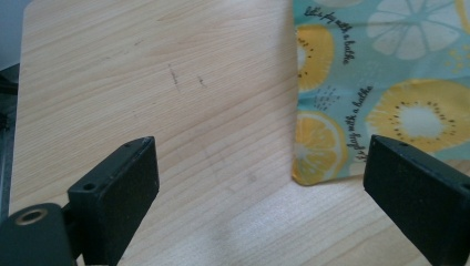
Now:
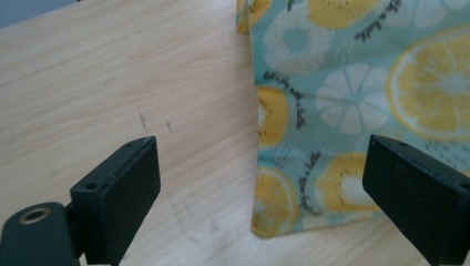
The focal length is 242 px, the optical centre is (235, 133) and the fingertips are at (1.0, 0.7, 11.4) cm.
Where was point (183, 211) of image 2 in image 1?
[218, 161]
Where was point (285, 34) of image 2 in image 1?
out of view
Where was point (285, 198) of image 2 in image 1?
[331, 140]
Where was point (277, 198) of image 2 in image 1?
[322, 140]
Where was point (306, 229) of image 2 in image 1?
[353, 176]
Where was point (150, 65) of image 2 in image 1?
[180, 26]
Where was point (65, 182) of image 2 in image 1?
[99, 133]
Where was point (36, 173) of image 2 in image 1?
[70, 126]
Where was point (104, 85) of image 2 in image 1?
[135, 46]
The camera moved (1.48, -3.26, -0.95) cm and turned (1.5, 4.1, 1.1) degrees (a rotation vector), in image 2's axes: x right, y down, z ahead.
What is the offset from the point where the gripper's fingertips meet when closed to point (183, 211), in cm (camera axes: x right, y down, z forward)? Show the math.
Match in image 1: (218, 161)
Lens distortion: small
Corrected for the turn = (218, 161) rotated by (-1.5, -4.1, -1.1) degrees = (201, 168)
Shift in y = 168 − 211 = -43 px
Pixels from centre = 168 − 133 = 35 px
Depth = (focal length × move down − pixels from centre × move ahead) / shift = (242 × (-3.26) − 35 × (-0.95)) / (-43) = (-788.92 − (-33.25)) / (-43) = -755.67 / (-43) = 17.6 cm
Right of the camera = (x − centre x) × depth / focal length = (183 − 235) × 17.6 / 242 = -3.8 cm
Down from the camera = (y − centre y) × depth / focal length = (211 − 133) × 17.6 / 242 = 5.7 cm
From the fingertips = (right, down, depth) − fingertips = (-3.8, 5.7, 17.6) − (1.0, 0.7, 11.4) = (-4.8, 5.0, 6.2) cm
Between the fingers? no
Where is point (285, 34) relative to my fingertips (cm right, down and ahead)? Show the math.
Match in image 1: out of view, so can't triangulate
Depth by eye ≈ 17.2 cm
Right of the camera = (x − centre x) × depth / focal length = (285 − 235) × 17.2 / 242 = 3.6 cm
Down from the camera = (y − centre y) × depth / focal length = (34 − 133) × 17.2 / 242 = -7.0 cm
From the fingertips = (right, down, depth) − fingertips = (3.6, -7.0, 17.2) − (1.0, 0.7, 11.4) = (2.6, -7.7, 5.8) cm
Between the fingers? no
